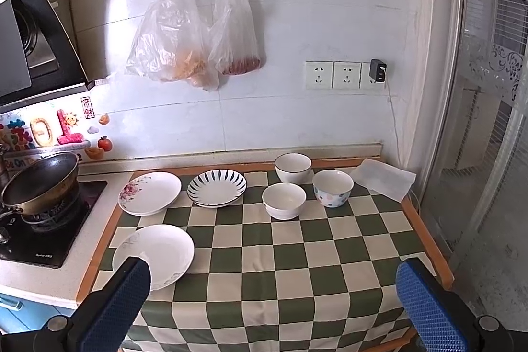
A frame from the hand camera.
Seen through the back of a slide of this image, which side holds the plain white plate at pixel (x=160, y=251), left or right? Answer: Right
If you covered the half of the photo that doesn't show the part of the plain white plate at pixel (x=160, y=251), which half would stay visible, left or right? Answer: Left
